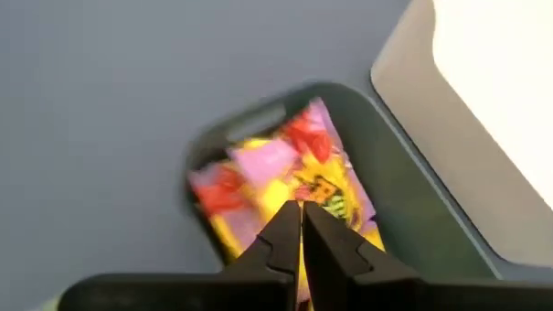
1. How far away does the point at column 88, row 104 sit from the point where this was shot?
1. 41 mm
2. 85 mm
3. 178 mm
3. 178 mm
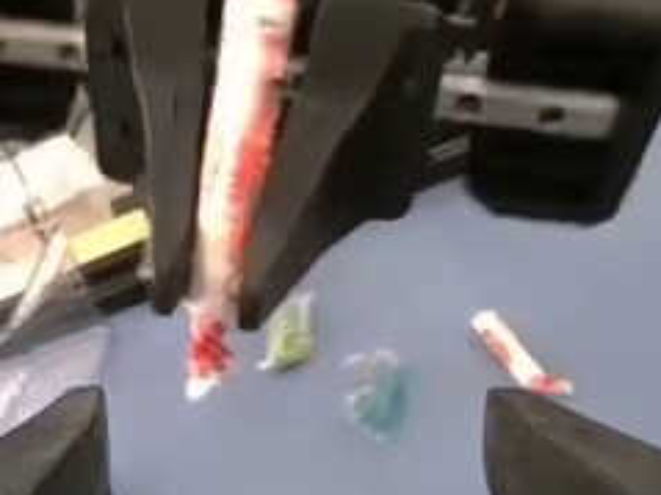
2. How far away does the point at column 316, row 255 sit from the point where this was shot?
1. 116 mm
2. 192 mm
2. 192 mm
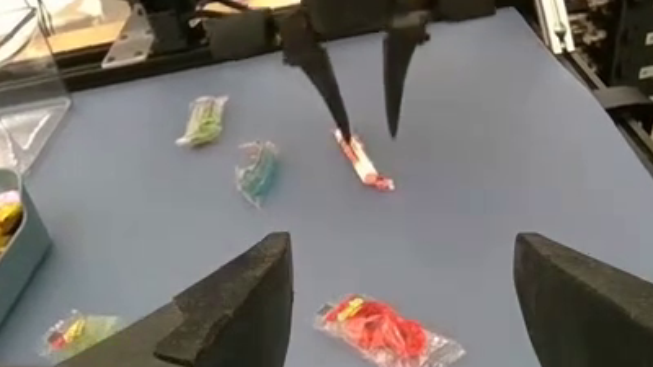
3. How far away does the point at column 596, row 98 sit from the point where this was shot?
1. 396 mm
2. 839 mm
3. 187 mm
1. 396 mm
